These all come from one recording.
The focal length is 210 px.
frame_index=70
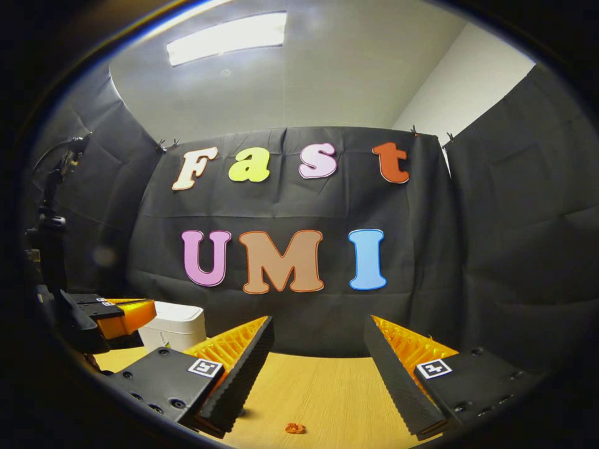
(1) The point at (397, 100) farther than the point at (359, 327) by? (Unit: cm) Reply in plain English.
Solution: 84.6 centimeters farther.
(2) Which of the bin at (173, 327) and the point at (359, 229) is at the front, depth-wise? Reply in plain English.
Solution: Looks like the bin at (173, 327).
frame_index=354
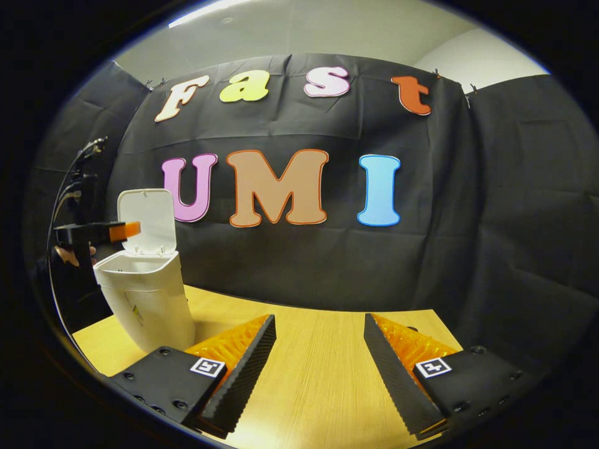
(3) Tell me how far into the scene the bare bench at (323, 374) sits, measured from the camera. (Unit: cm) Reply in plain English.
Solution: About 34.6 centimeters from the camera.
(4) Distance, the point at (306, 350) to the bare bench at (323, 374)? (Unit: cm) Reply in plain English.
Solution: It's about 10.8 centimeters.
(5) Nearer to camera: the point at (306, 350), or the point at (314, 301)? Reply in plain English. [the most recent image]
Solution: That's the point at (306, 350).
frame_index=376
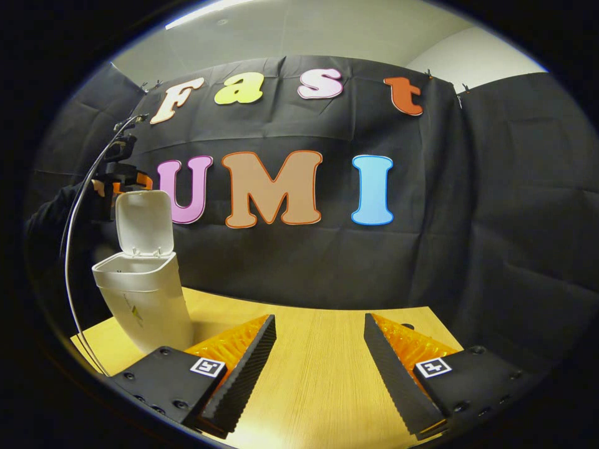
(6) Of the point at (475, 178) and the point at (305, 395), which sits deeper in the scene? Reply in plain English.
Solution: The point at (475, 178) is the farther one.
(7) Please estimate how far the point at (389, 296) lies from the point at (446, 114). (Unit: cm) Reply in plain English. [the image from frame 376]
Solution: Roughly 99.7 centimeters.
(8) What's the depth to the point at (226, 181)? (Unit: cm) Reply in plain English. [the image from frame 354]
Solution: Estimated at 75.3 centimeters.
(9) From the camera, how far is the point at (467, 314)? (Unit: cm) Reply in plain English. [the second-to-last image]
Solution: It's roughly 61.3 centimeters from the lens.
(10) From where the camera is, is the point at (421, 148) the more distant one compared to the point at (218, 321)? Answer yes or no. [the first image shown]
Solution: Yes
